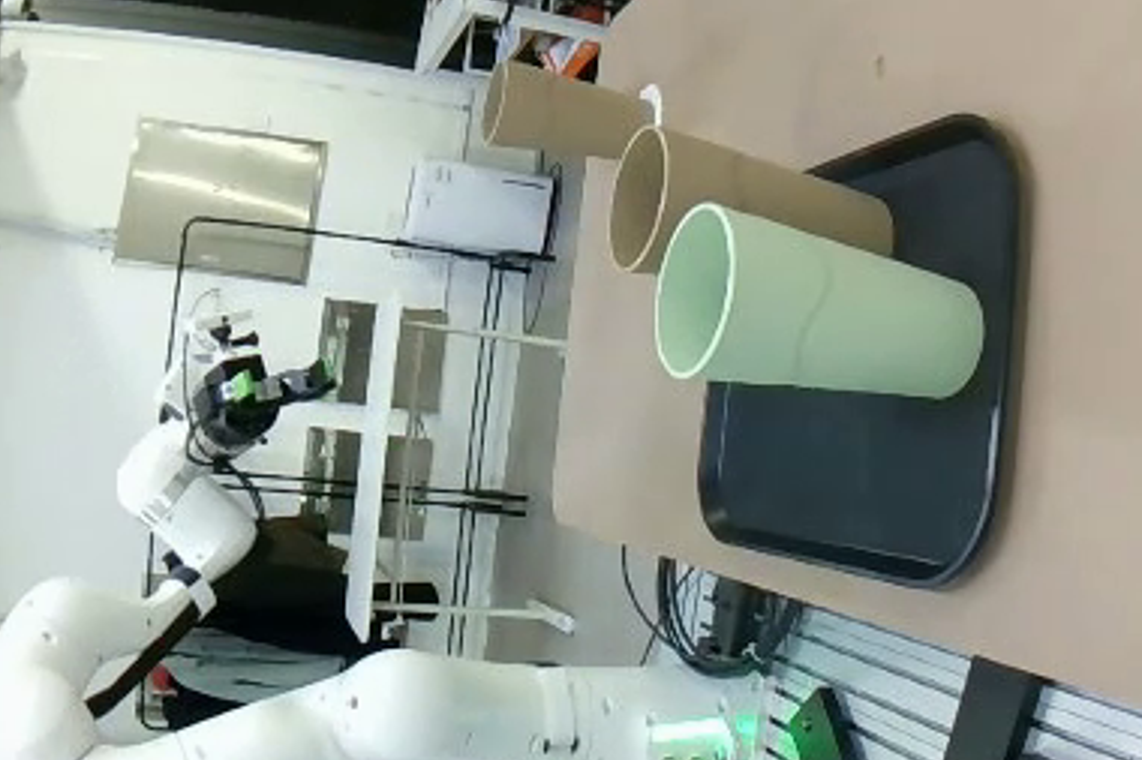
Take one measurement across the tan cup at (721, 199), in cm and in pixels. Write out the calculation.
True span ≈ 16.0 cm
Endpoints: (614, 199), (876, 199)
Span in the image = 876 − 614 = 262 px
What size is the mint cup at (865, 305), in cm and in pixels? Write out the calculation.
True span ≈ 17.1 cm
Endpoints: (660, 288), (980, 315)
Span in the image = √((980 − 660)² + (315 − 288)²) = 321 px
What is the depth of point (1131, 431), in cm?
44.3
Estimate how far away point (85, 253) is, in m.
3.985
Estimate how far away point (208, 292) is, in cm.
417.1
